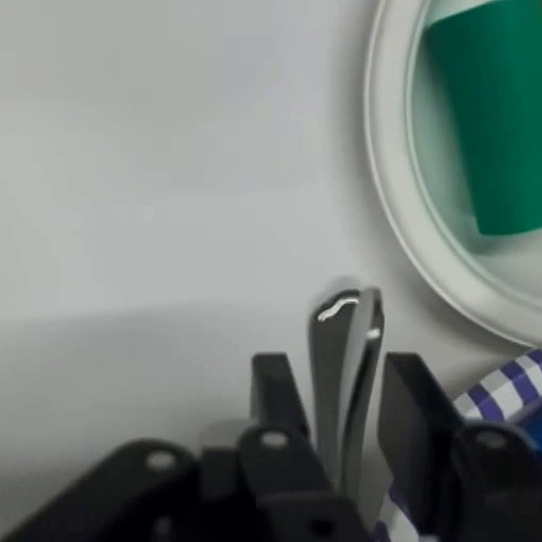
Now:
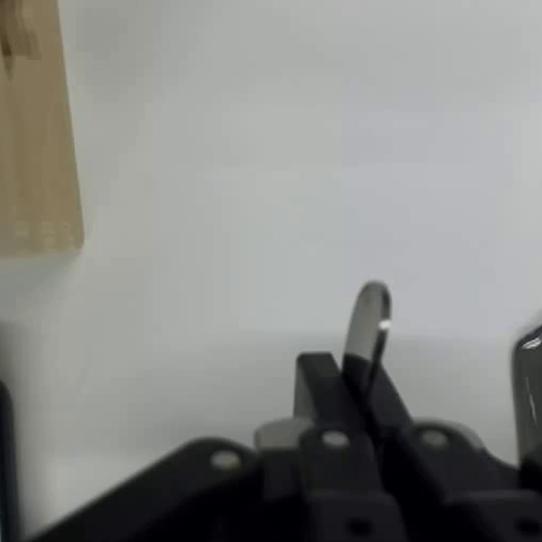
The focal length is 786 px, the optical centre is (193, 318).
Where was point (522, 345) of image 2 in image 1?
[318, 316]
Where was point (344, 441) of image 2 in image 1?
on the gripper
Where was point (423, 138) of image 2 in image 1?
[192, 111]
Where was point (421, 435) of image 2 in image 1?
on the gripper
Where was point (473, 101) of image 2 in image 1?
[240, 66]
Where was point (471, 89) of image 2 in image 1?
[236, 53]
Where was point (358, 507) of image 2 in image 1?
on the gripper
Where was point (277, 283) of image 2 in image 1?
[54, 286]
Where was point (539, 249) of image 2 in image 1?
[321, 218]
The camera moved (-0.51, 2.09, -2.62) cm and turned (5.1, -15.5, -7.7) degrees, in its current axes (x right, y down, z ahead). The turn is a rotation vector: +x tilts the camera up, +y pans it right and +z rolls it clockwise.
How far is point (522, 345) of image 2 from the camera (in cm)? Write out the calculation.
Same point in image 1: (318, 316)
Lens distortion: small
Corrected for the turn = (318, 316) rotated by (-5.1, 15.5, 7.7) degrees = (547, 423)
Parallax in y = 423 − 345 = 78 px
Pixels from centre = 423 − 318 = 105 px
Depth = (focal length × move down − pixels from centre × move ahead) / parallax = (786 × 2.09 − 105 × (-2.62)) / 78 = (1642.74 − (-275.1)) / 78 = 1917.84 / 78 = 24.6 cm
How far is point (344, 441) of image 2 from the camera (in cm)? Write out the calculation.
Same point in image 1: it moves with the camera, so can't triangulate
Depth by eye ≈ 12.7 cm
